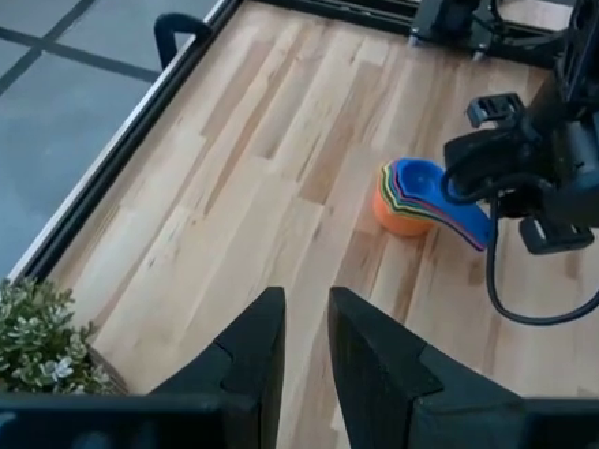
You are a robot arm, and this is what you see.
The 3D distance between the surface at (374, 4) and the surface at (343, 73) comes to 0.176 m.
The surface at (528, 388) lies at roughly 0.469 m from the camera.
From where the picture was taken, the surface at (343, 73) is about 0.712 m away.
